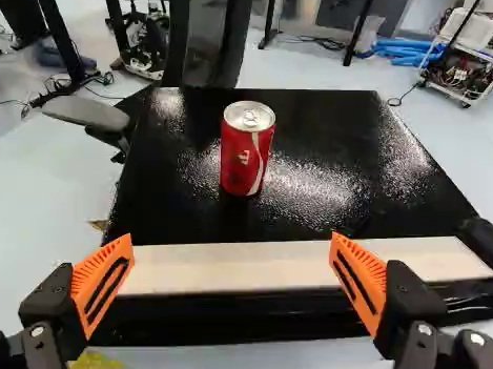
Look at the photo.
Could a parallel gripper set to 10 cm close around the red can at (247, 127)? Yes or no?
yes

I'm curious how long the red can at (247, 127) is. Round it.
around 12 cm

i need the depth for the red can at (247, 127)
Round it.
around 27 cm

